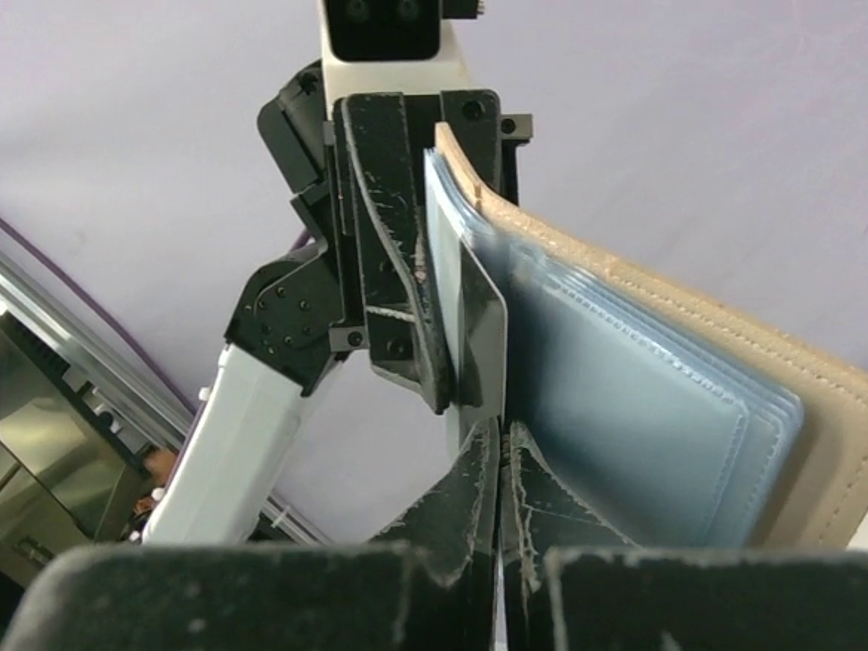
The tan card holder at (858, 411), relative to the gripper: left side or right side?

right

